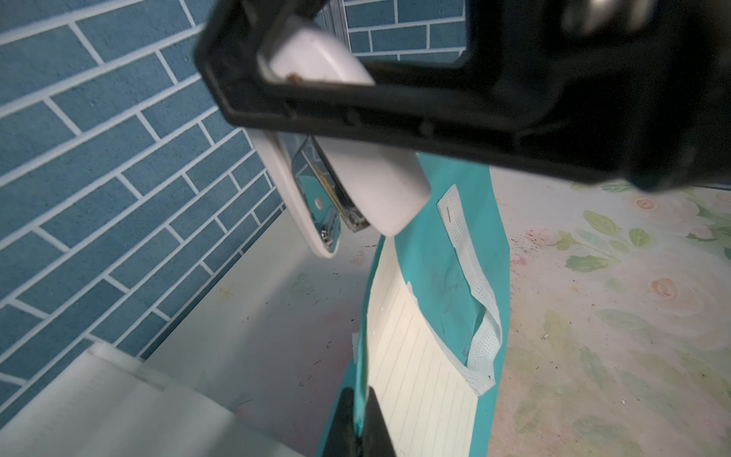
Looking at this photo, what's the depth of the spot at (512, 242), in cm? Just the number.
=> 39.3
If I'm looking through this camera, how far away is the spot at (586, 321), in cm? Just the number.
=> 30.7
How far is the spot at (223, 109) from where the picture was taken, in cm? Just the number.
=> 6.4
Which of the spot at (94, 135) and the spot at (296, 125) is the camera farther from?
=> spot at (94, 135)
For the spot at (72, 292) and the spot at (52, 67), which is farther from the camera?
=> spot at (72, 292)
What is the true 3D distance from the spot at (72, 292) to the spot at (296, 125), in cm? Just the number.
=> 41.8
